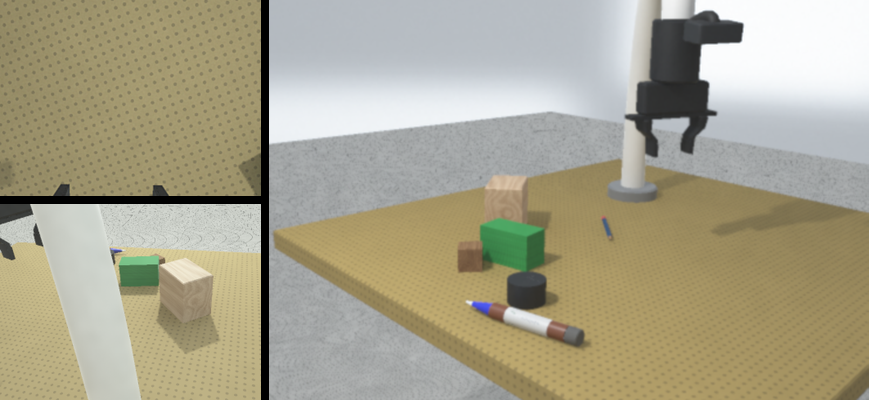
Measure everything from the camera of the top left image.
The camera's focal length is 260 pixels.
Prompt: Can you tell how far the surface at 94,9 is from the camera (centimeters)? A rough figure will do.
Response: 27 centimeters, roughly.

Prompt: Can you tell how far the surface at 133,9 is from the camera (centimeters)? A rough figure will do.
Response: 28 centimeters, roughly.

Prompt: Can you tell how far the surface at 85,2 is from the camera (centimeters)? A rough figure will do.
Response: 27 centimeters, roughly.

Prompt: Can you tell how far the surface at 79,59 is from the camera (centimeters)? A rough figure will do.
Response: 28 centimeters, roughly.

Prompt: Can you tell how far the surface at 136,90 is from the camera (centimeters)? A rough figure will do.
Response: 29 centimeters, roughly.

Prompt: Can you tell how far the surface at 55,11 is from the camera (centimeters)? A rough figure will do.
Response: 27 centimeters, roughly.

